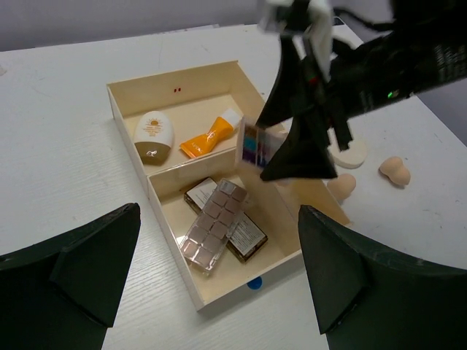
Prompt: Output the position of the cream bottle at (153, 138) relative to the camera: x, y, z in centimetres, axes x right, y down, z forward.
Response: [-11.3, -5.9, 43.5]

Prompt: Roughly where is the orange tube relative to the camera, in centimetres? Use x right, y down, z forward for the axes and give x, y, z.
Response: [-4.4, -5.1, 45.4]

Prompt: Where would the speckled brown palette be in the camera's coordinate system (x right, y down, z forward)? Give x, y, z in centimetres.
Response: [-2.7, 7.9, 37.3]

